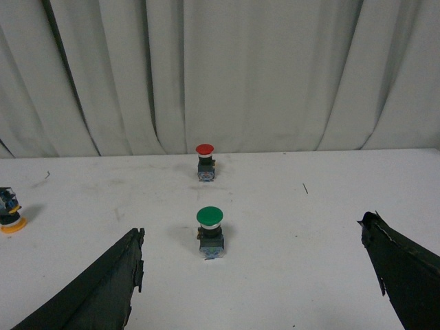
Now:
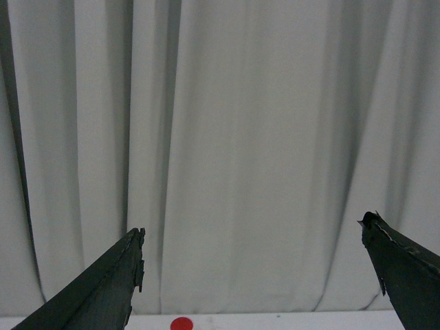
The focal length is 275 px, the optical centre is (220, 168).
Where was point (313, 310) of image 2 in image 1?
[315, 149]
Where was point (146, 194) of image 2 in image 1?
[166, 39]
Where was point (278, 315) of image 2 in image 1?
[284, 153]
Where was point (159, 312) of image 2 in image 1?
[186, 152]
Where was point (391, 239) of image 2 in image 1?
on the gripper
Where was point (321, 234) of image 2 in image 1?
[325, 77]
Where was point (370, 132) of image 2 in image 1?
out of view
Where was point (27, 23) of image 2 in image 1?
out of view
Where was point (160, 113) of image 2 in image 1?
out of view
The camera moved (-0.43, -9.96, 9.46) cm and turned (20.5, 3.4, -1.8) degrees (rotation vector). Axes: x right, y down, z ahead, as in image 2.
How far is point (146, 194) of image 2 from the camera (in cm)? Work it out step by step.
Match in image 1: (166, 39)
Lens distortion: small
With the camera's turn undone = (166, 39) rotated by (-20.5, -3.4, 1.8) degrees = (157, 143)
Disparity in y = 143 - 194 = -51 px
Pixels from centre = 143 - 168 = -25 px
Depth = (focal length * move down - pixels from centre * move ahead) / disparity = (275 * (-9.96) - (-25) * 9.46) / (-51) = (-2739 - (-236.5)) / (-51) = -2502.5 / (-51) = 49.1 cm
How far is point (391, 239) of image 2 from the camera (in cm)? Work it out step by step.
Match in image 1: it moves with the camera, so can't triangulate
Depth by eye ~ 8.5 cm
